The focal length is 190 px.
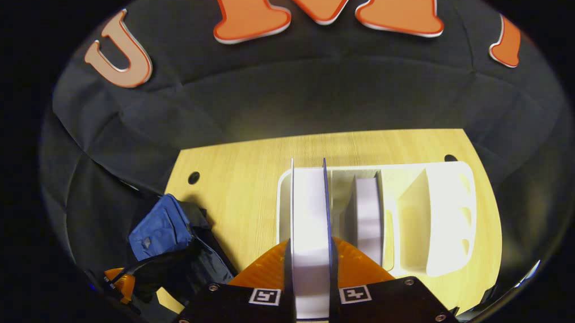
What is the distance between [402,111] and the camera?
1.255ft

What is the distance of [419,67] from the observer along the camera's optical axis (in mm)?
236

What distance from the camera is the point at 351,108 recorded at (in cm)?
39.6

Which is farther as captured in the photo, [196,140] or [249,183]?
[196,140]

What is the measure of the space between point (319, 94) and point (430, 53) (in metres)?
0.262

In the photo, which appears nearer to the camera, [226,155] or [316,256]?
[316,256]

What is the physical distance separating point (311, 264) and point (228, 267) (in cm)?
34.1

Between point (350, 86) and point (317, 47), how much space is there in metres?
0.126

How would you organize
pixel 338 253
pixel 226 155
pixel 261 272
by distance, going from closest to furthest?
pixel 261 272 < pixel 338 253 < pixel 226 155

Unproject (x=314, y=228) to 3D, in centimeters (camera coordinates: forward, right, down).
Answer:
(14.3, 2.2, 6.4)

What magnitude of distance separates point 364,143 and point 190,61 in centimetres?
49.2

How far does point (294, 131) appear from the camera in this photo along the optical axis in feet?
1.713

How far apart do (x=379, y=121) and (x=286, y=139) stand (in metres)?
0.282

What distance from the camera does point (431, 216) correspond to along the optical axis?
204mm

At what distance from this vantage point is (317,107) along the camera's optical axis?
40.8 centimetres

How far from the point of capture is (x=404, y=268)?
0.840 ft

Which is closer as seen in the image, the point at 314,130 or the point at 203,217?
the point at 203,217

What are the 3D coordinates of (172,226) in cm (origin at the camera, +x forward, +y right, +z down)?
(36.2, -29.6, 18.4)

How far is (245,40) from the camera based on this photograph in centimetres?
22.4

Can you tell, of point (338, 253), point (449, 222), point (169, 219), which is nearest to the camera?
point (338, 253)

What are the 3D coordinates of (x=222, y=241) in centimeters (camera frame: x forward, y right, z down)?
(43.0, -18.6, 24.7)

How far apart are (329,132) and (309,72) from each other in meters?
0.247

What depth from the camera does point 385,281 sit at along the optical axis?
0.062 m
